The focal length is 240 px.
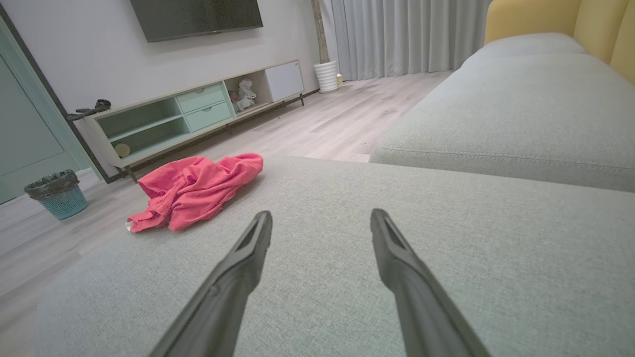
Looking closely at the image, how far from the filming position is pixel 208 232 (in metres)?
0.32

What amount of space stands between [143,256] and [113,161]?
5.933 feet

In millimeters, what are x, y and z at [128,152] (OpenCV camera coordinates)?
(-1348, -322, 1704)

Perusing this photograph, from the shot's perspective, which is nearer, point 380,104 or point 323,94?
point 380,104

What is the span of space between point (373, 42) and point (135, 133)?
321.1cm

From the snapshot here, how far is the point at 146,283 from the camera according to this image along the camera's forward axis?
0.883 ft

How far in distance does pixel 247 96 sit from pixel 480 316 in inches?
107.30

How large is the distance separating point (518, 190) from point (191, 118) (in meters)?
2.16

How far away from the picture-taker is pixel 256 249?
8.6 centimetres

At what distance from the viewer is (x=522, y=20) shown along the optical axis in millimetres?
1867

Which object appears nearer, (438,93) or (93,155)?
(438,93)

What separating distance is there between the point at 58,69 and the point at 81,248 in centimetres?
131.3

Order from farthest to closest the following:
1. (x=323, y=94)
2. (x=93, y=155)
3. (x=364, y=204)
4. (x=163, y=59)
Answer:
(x=323, y=94)
(x=163, y=59)
(x=93, y=155)
(x=364, y=204)

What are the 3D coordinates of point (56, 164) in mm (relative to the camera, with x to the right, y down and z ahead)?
(-2340, -304, 2081)

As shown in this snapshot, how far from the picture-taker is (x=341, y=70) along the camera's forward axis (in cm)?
389.0

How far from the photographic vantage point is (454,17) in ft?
9.14

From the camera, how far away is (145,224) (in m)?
0.36

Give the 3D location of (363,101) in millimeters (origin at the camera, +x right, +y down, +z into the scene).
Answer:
(463, -982, 2470)

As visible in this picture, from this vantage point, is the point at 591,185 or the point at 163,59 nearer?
the point at 591,185

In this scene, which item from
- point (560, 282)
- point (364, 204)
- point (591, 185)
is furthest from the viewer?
point (591, 185)

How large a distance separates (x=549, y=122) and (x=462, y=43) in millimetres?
3252

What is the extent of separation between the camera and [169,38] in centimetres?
191.7

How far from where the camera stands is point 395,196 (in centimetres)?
30.2
